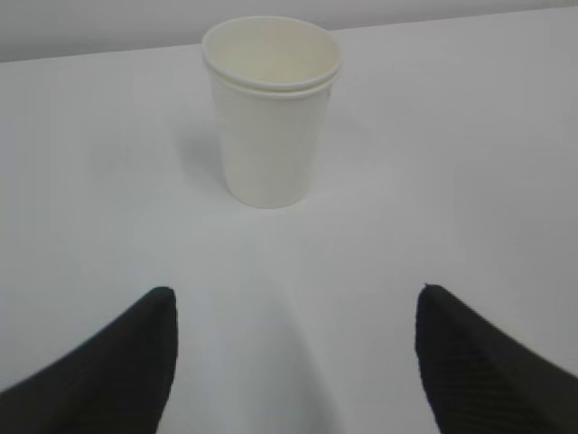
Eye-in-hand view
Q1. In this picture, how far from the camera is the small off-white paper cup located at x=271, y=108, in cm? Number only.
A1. 20.3

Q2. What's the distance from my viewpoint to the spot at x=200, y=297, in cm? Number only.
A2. 21.0

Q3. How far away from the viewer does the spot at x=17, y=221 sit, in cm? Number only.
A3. 23.7

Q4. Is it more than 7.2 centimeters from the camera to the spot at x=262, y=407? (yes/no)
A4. Yes

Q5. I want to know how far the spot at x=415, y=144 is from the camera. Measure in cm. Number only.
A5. 31.4

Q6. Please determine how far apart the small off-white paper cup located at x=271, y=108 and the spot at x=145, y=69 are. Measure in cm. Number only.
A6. 20.6

